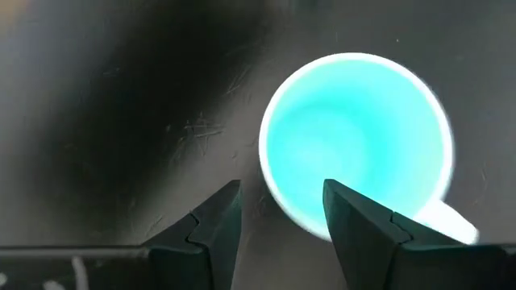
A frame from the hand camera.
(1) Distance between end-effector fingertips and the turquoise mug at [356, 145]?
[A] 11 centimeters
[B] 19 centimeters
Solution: [A] 11 centimeters
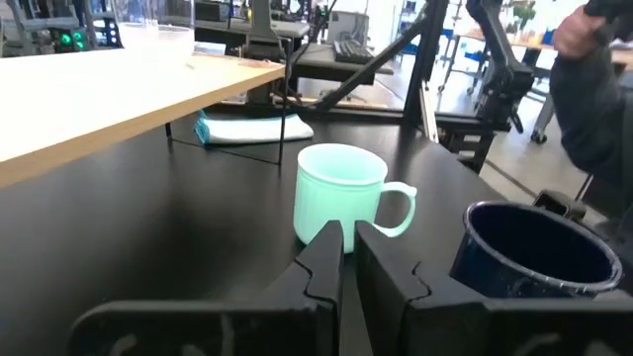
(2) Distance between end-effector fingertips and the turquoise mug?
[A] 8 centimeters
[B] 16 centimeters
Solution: [B] 16 centimeters
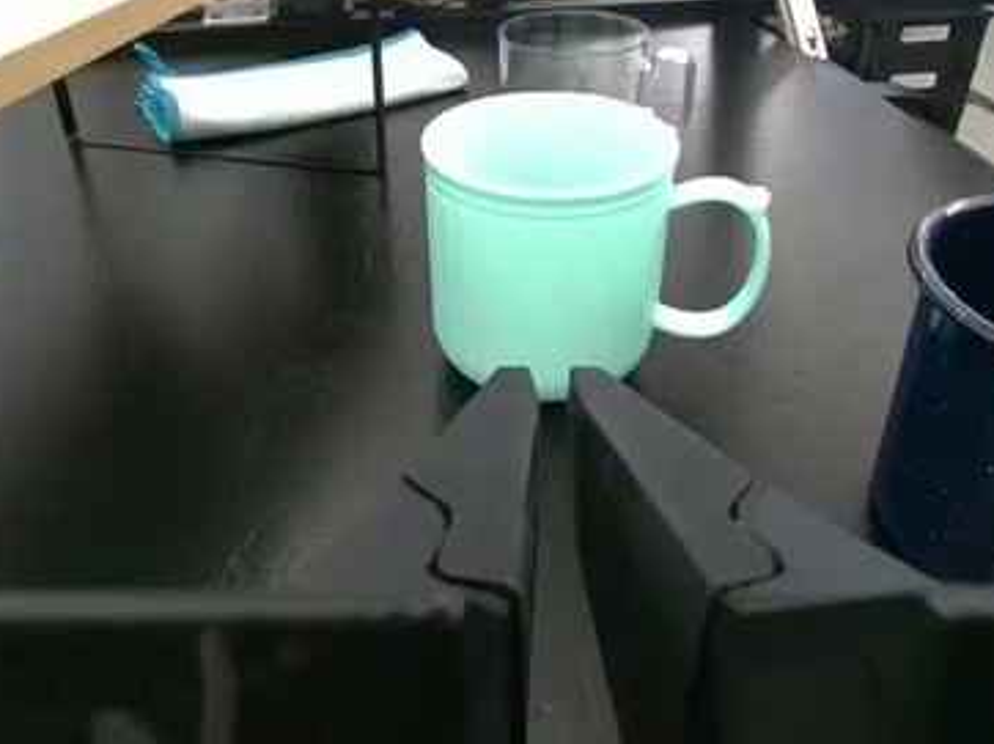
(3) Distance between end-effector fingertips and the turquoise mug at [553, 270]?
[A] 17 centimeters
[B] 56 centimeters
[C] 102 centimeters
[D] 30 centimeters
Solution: [A] 17 centimeters
